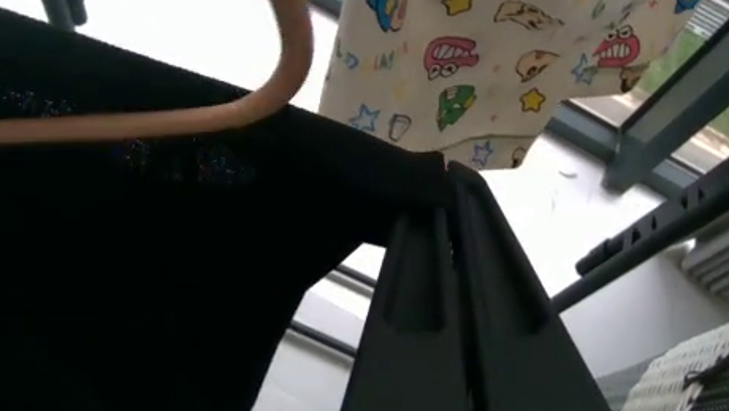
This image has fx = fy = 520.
Who is nearer to the camera, point (x=179, y=35) or point (x=506, y=69)?
Answer:
Point (x=506, y=69)
Is point (x=244, y=32) in excess of 3.3 ft from the lens? (Y/N)
Answer:
Y
Along the viewing direction, how far away is point (x=561, y=264)?
Answer:
3.8 ft
Q: distance between point (x=514, y=189) and point (x=122, y=24)?
Answer:
3.2 ft
Give the 3D distance separating point (x=561, y=264) and point (x=506, y=69).
Answer:
2.9 ft
What depth does the camera see point (x=514, y=189) at?
Answer:
4.1 ft
I want to know how far point (x=122, y=24) is from the camera.
Answer:
3.9 ft
